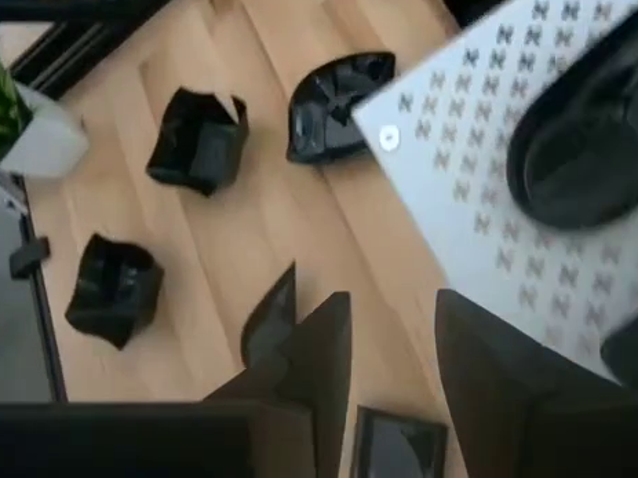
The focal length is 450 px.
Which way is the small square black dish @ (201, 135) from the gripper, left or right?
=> Left.
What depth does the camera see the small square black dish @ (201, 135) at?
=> ~39.3 centimeters.
